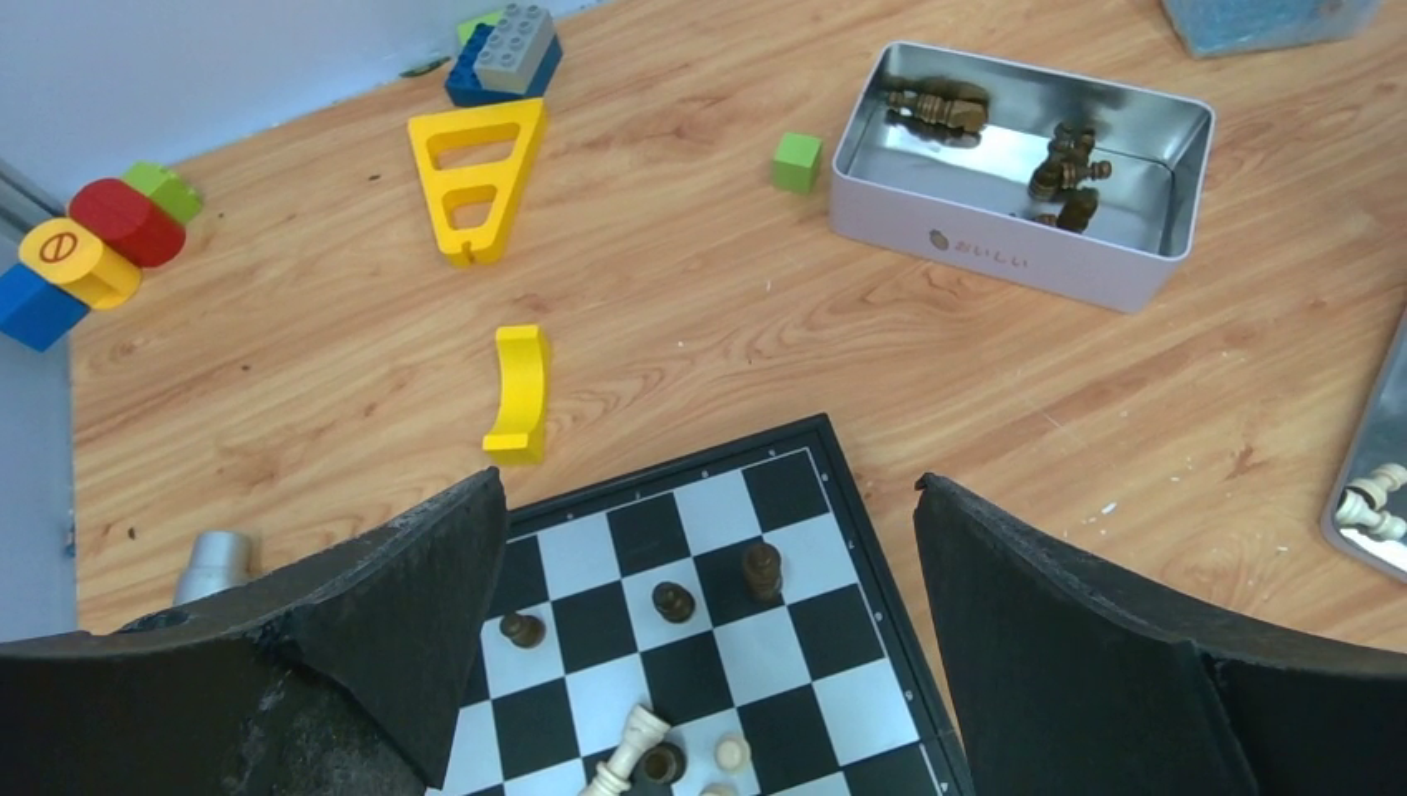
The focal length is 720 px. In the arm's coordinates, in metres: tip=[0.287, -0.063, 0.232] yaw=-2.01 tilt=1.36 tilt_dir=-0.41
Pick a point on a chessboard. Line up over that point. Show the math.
Chessboard: pixel (793, 670)
Going straight down, the gripper lands at: (766, 639)
Gap right in the image ≈ 0.012 m
Gap up in the image ≈ -0.013 m
Image right, in the arm's axes = (cos(yaw), sin(yaw)) = (cos(-2.01), sin(-2.01)) = (-0.425, -0.905)
Image up, in the arm's axes = (-sin(yaw), cos(yaw)) = (0.905, -0.425)
Move = gap right × image right + gap up × image up = 0.012 × (-0.425, -0.905) + (-0.013) × (0.905, -0.425) = (-0.017, -0.005) m
Target = tip + move = (0.287, -0.063) + (-0.017, -0.005) = (0.270, -0.068) m
Length of the move = √((-0.017)² + (-0.005)²) = 0.018 m
Lined up already (within 0.02 m)? 0.018 < 0.02, so yes
